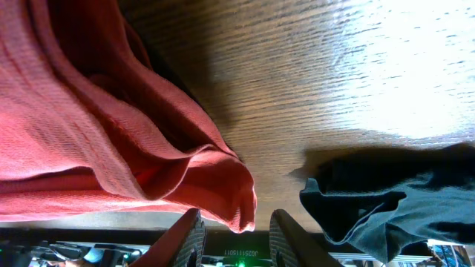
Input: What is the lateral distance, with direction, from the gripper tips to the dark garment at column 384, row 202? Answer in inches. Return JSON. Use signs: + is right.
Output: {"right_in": 3.4}
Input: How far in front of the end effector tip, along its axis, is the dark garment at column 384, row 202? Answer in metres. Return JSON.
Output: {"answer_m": 0.038}
